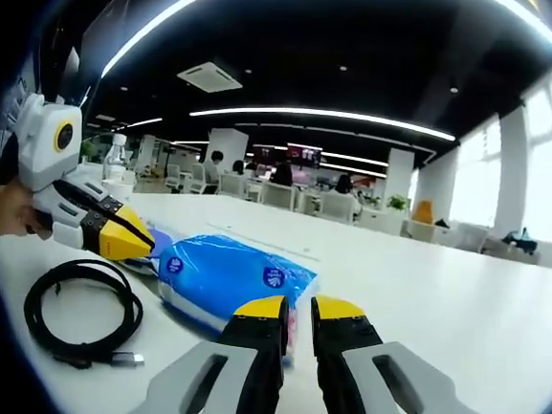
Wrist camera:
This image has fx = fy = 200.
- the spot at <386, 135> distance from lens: 427 cm
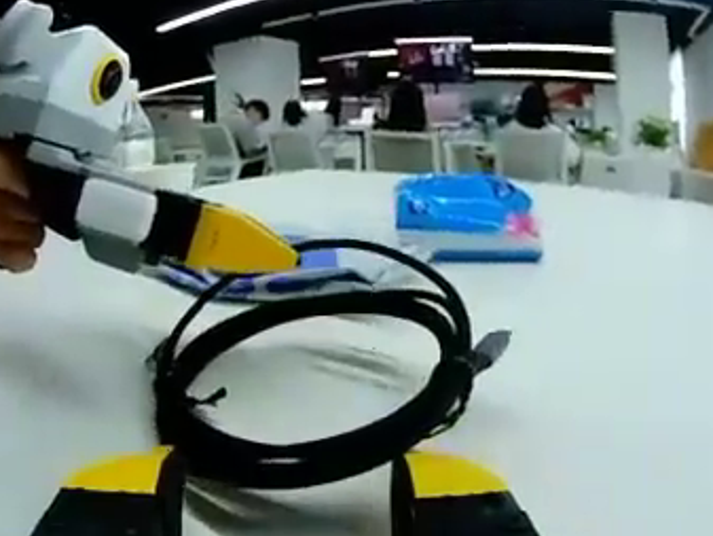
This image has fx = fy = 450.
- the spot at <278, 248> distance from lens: 18 cm
